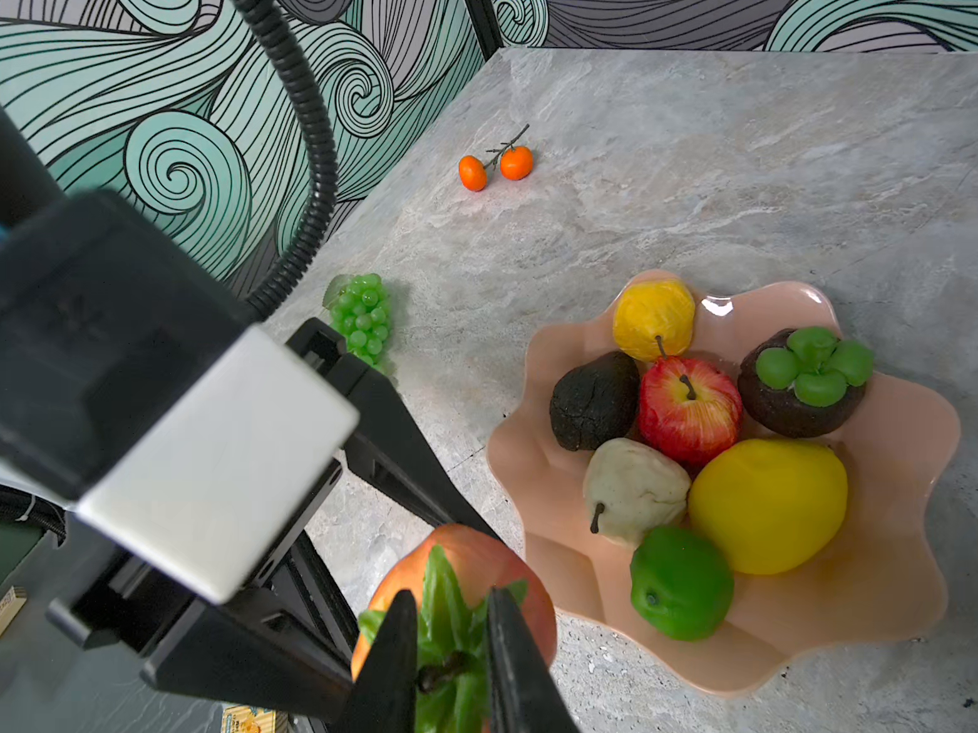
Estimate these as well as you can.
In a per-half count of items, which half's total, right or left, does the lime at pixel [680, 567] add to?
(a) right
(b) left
a
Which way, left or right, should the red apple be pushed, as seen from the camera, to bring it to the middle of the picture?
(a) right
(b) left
b
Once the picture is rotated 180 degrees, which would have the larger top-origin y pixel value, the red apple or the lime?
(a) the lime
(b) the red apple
b
